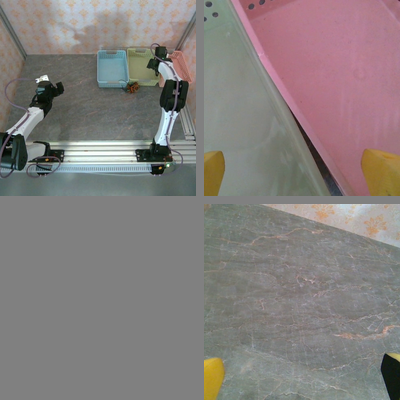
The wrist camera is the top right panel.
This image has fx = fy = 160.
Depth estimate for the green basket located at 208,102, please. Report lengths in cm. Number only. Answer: 18.1
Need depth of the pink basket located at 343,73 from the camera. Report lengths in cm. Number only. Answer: 20.6
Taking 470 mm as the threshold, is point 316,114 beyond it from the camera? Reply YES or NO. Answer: NO
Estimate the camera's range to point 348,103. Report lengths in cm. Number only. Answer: 19.8
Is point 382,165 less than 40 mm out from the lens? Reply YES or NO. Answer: NO
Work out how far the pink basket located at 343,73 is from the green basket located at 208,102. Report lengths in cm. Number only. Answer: 16.9
